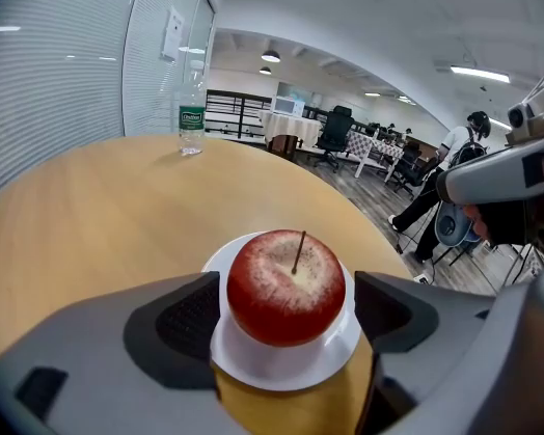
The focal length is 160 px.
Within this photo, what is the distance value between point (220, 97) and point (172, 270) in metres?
3.795

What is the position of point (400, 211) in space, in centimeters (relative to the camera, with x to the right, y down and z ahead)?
(192.3, -5.2, 191.1)

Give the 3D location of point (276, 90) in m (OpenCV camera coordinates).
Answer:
(0.058, -3.599, 3.621)

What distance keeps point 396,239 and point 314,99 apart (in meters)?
4.609

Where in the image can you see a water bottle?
[192,124]

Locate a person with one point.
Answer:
(456, 138)

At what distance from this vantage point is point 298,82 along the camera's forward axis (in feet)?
11.477

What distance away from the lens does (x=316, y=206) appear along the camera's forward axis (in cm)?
28.1

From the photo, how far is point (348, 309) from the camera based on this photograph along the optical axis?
13.0 cm

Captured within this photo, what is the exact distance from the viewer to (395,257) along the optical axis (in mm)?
198

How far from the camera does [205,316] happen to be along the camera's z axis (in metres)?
0.087

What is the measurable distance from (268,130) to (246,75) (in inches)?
117.16

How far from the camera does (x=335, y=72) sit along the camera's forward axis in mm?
3296

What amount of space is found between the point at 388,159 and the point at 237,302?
4.188 m

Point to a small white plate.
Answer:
(267, 366)

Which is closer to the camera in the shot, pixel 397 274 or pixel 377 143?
pixel 397 274

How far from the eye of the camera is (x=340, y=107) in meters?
2.323

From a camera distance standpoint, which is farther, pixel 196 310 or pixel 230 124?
pixel 230 124

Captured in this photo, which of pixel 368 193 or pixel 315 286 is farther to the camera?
pixel 368 193

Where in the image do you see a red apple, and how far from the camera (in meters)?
(287,288), 0.091 meters

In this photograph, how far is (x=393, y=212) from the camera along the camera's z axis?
1.860 m
